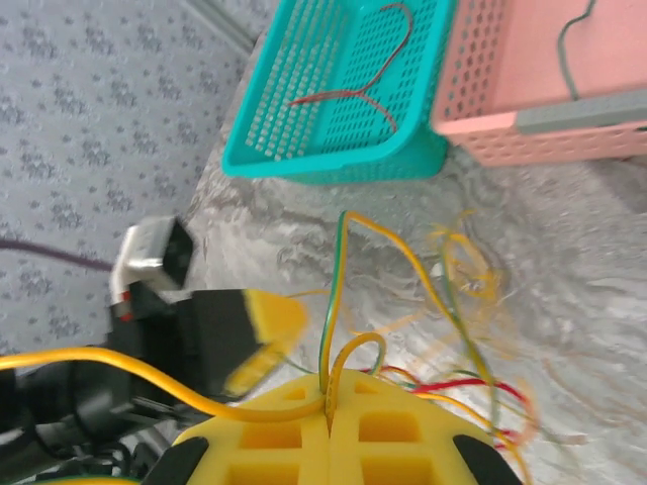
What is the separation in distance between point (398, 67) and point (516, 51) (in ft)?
0.453

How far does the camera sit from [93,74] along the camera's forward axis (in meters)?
0.652

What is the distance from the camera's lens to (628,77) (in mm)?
294

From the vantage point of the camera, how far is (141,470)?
20.26 inches

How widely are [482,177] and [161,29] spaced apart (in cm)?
66.6

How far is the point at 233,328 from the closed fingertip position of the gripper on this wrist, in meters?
0.135

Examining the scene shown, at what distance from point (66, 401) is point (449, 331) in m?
0.263

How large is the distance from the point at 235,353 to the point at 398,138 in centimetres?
18.4

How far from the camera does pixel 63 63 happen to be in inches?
24.47

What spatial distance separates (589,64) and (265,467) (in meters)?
0.385

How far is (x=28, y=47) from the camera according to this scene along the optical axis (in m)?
0.590

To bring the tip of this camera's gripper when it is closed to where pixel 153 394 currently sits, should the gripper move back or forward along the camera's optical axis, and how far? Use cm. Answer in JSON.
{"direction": "forward", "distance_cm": 9.9}

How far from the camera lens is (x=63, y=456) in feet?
0.686

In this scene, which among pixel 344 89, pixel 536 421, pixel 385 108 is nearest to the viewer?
pixel 536 421

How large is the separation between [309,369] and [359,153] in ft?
0.736

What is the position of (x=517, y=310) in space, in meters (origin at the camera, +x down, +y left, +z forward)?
(0.050, -0.143, 0.292)

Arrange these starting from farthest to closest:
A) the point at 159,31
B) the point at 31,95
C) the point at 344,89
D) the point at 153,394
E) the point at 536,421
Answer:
the point at 159,31 → the point at 31,95 → the point at 344,89 → the point at 536,421 → the point at 153,394

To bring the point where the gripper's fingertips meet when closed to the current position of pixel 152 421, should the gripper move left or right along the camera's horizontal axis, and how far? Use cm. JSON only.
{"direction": "left", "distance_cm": 8.8}

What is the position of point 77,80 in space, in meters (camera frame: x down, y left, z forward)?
(-0.265, 0.403, 0.637)

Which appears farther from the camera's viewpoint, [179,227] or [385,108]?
[385,108]

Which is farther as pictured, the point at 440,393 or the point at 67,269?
the point at 67,269

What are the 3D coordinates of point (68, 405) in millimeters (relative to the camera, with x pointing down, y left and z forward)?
(84, 133, 202)

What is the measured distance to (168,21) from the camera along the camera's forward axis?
72.6 cm

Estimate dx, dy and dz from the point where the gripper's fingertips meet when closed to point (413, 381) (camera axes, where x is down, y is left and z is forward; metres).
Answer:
(0.079, -0.073, 0.232)

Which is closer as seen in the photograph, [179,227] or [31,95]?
[179,227]

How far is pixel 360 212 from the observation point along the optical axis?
43.2cm

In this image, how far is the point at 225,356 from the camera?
0.211 metres
